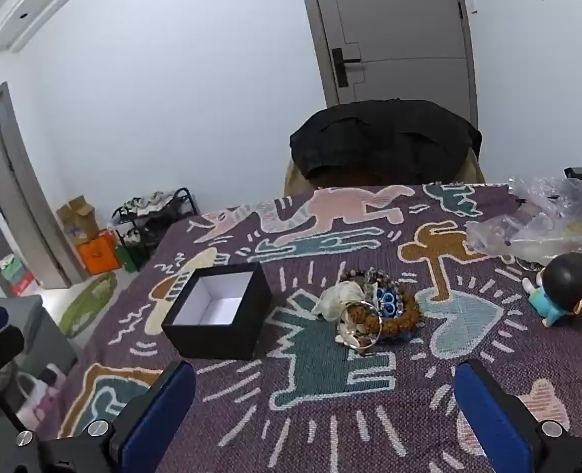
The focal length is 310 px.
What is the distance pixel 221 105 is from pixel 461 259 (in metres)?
1.750

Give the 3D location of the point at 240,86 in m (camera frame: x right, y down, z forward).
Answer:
(-0.317, -0.903, 1.695)

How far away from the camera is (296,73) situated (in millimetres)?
1615

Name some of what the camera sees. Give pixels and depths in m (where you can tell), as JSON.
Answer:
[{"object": "small doll", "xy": [558, 292], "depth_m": 0.225}, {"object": "crumpled clear plastic bag", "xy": [565, 224]}, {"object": "dark jacket", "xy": [384, 141], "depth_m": 0.749}]

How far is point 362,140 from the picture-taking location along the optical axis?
2.499 feet

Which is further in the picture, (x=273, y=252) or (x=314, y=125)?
(x=314, y=125)

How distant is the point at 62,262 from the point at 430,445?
10.425ft

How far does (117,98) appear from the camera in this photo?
70.30 inches

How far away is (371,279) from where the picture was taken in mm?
348

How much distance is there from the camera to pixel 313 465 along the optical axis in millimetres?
212

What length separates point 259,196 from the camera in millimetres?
2066

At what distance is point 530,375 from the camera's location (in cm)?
21.1

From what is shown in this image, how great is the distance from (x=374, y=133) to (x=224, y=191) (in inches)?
58.42

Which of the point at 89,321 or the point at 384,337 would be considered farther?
the point at 89,321

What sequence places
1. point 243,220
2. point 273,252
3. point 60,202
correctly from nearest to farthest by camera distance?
point 273,252 → point 243,220 → point 60,202

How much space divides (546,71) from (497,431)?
4.167ft

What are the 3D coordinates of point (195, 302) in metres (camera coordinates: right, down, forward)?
(-0.136, 0.090, 0.414)

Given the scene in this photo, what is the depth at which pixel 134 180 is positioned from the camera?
2111mm
